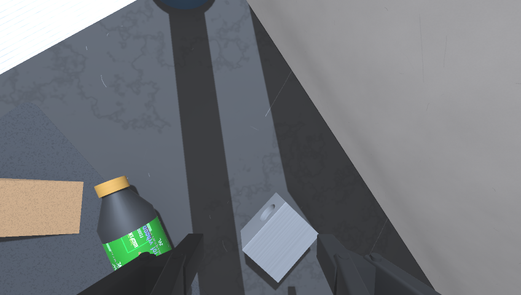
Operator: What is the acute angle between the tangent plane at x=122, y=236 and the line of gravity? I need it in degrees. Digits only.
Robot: 80
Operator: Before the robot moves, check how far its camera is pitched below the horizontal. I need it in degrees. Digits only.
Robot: 82
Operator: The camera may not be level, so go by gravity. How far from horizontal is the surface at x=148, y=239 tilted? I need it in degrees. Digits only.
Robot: 50
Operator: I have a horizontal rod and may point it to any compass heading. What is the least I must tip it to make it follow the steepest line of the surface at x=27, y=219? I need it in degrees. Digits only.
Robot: 10
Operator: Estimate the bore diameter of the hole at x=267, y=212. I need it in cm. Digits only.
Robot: 3
